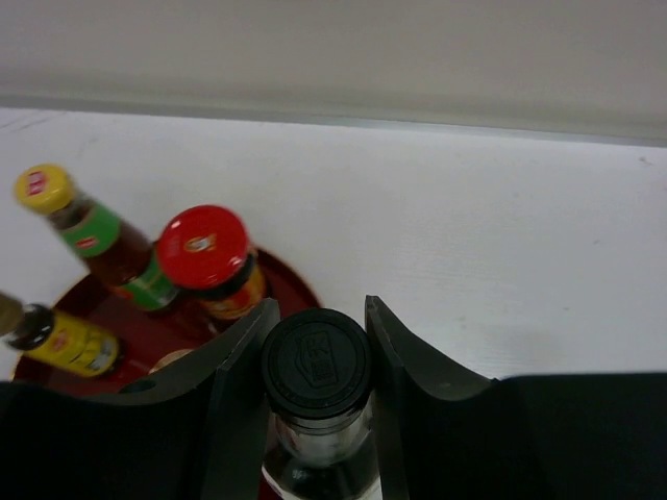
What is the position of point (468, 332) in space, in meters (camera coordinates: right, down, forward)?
(0.130, 0.077, 0.400)

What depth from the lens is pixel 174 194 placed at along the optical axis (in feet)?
1.576

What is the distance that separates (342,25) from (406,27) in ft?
0.219

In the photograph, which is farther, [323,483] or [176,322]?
[176,322]

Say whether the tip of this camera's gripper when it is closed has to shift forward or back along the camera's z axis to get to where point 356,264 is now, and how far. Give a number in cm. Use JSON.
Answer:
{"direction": "forward", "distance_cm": 28.6}

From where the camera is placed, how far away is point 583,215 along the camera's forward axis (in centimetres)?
45.6

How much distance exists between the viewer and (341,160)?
1.627ft

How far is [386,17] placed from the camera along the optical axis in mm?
409

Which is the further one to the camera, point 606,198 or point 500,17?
point 606,198

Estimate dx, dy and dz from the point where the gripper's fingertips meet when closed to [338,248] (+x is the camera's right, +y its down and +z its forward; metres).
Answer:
(0.008, -0.025, 0.295)

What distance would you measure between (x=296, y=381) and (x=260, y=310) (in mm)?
30

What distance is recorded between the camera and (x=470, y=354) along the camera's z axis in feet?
1.282

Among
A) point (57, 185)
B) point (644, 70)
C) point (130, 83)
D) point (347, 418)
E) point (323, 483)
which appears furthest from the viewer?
point (130, 83)

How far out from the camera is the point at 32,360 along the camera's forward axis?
38.1 centimetres

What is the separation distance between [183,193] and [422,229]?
0.279 m

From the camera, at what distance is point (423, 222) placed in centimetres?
45.6

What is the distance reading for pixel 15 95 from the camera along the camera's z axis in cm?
56.8

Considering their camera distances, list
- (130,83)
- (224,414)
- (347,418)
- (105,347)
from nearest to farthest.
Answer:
1. (224,414)
2. (347,418)
3. (105,347)
4. (130,83)

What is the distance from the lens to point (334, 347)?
4.24 inches

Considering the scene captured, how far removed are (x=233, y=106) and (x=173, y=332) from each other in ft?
1.020

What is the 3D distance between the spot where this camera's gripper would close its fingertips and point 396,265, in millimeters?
293

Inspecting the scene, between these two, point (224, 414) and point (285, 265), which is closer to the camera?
point (224, 414)

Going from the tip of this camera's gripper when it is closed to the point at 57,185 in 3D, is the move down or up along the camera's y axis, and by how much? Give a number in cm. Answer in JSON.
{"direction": "up", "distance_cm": 6.1}

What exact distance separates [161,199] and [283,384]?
43.2 centimetres

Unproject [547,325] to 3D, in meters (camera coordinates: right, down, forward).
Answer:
(0.209, 0.071, 0.401)

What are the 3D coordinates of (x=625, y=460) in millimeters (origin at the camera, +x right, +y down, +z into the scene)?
(21, 15, 29)

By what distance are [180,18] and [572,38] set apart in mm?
409
